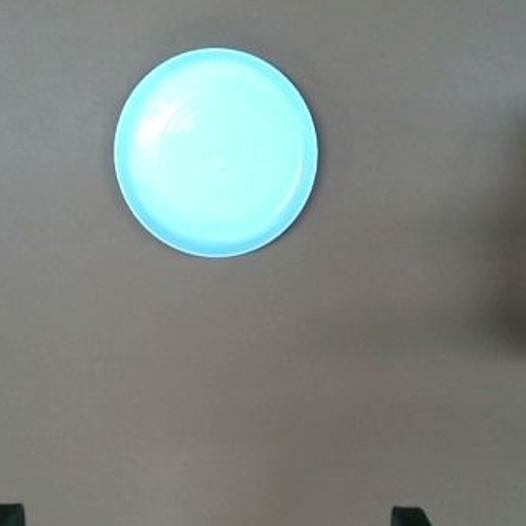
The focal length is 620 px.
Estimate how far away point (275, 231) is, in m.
0.582
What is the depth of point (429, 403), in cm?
63.2
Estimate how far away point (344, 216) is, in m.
0.590
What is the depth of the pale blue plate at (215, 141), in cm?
55.1
